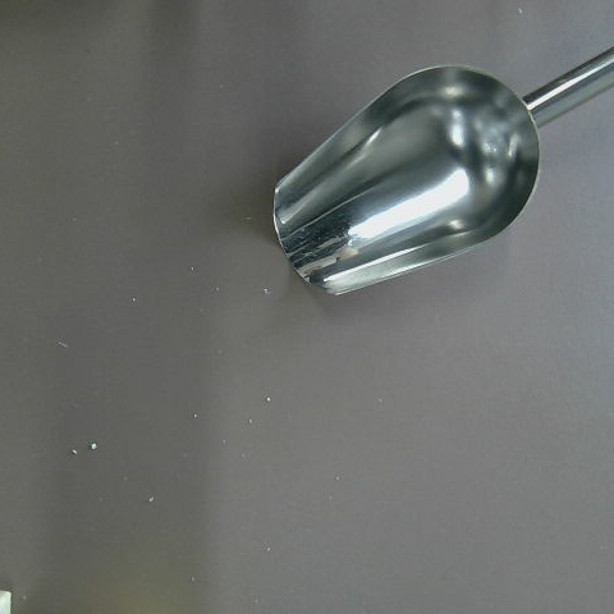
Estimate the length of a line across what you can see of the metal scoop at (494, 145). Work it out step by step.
Real span ≈ 8.3 cm
Endpoints: (434, 67), (531, 193)
Apparent span = √((531 − 434)² + (193 − 67)²) = 159 px
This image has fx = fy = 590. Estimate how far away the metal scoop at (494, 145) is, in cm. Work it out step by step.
Distance from the camera = focal length × real span ÷ apparent span = 590 × 8.3 ÷ 159 = 30.8 cm
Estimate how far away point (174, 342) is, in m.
0.34
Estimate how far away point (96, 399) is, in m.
0.34
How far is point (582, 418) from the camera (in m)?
0.35
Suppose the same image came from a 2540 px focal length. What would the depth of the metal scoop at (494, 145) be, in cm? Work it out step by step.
Distance from the camera = focal length × real span ÷ apparent span = 2540 × 8.3 ÷ 159 = 132.6 cm
